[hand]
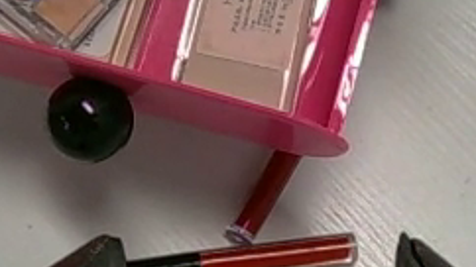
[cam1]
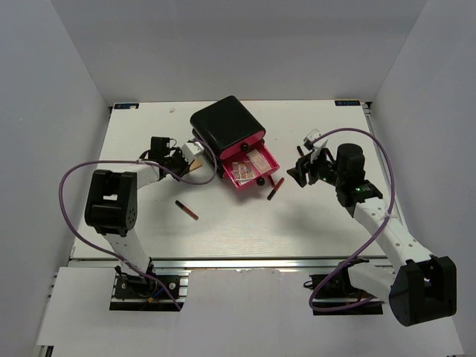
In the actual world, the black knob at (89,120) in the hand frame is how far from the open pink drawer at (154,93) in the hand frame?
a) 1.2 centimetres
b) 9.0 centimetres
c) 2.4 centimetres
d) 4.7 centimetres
c) 2.4 centimetres
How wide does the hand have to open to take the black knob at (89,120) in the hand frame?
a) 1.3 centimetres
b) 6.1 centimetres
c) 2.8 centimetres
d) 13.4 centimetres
c) 2.8 centimetres
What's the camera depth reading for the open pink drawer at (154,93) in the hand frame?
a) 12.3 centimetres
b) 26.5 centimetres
b) 26.5 centimetres
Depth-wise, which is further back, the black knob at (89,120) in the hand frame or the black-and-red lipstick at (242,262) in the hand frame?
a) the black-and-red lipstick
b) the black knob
a) the black-and-red lipstick
